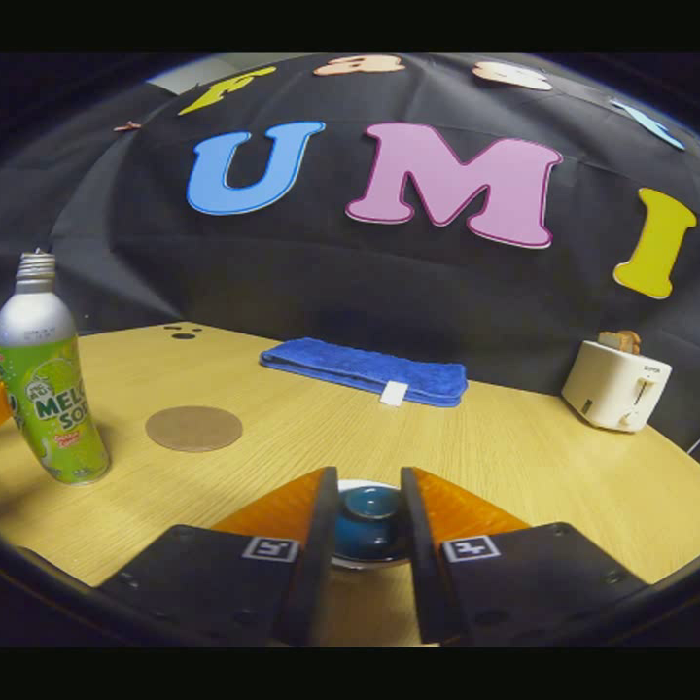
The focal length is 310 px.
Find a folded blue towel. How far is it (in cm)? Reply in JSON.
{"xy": [367, 371], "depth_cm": 51.8}
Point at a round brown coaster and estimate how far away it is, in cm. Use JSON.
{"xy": [193, 428], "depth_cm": 26.1}
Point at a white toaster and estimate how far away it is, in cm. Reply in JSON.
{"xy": [616, 390], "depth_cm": 39.1}
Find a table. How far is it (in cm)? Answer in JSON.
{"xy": [523, 467], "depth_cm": 29.7}
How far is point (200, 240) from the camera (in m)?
0.538
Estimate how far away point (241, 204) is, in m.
0.515
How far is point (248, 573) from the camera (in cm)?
5.3
